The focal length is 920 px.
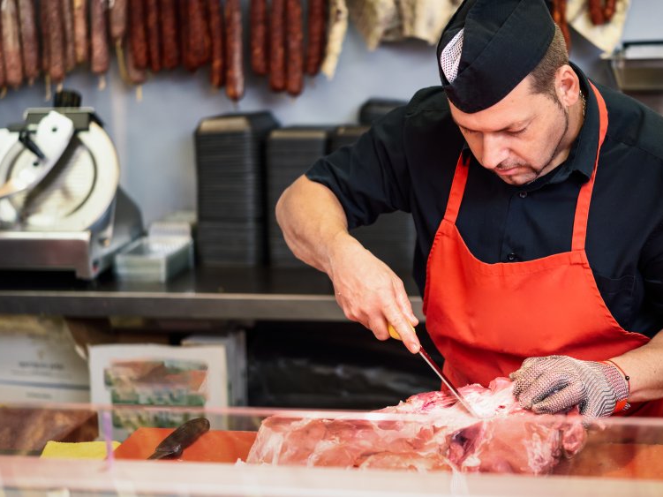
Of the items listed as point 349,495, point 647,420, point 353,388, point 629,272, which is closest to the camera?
point 349,495

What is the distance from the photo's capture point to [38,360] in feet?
12.2

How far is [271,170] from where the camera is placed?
146 inches

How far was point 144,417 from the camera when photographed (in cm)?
161

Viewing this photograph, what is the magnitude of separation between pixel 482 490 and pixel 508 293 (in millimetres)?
913

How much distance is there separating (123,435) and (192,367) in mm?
1825

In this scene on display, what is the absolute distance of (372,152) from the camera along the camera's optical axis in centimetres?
234

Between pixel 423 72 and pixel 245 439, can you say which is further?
pixel 423 72

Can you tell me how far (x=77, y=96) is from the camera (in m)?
3.66

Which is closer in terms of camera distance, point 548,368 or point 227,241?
point 548,368

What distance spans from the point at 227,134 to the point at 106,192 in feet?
1.71

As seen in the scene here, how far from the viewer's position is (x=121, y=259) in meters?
3.64

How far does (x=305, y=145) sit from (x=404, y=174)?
1.40 metres

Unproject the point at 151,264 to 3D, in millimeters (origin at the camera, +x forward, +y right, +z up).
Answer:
(3608, -695, -61)

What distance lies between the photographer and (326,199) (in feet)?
7.51

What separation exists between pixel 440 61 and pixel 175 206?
2.62m

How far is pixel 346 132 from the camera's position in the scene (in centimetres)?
361

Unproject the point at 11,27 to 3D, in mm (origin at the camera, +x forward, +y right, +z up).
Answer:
(3967, -1347, 931)

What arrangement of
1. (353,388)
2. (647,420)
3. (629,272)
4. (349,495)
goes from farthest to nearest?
(353,388) → (629,272) → (647,420) → (349,495)

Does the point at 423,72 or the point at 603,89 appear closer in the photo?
the point at 603,89

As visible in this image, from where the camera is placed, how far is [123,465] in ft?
4.35

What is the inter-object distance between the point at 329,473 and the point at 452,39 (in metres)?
0.96

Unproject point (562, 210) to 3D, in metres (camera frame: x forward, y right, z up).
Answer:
(1.99, 0.50, 0.08)
